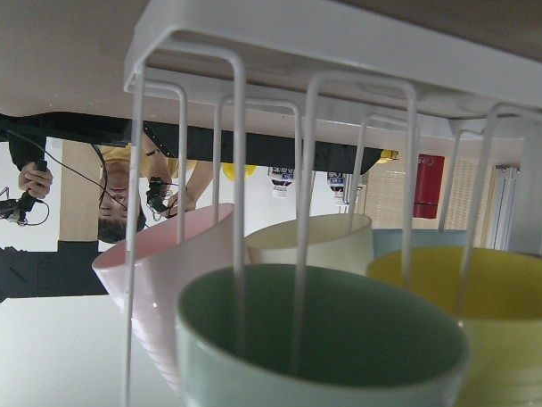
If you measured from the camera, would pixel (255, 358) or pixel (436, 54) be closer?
Pixel (436, 54).

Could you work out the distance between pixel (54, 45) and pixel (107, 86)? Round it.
11 centimeters.

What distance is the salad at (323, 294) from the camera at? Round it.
Not in this picture.

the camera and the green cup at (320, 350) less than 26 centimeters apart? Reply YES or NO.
YES.

